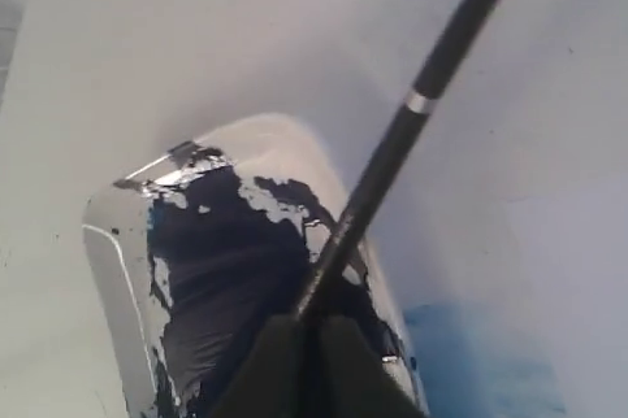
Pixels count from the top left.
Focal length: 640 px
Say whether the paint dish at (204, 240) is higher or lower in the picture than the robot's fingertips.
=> higher
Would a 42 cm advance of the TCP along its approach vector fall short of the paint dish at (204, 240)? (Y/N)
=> N
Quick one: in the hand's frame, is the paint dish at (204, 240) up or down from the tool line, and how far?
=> 6.4 cm down
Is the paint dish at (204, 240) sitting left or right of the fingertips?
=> left
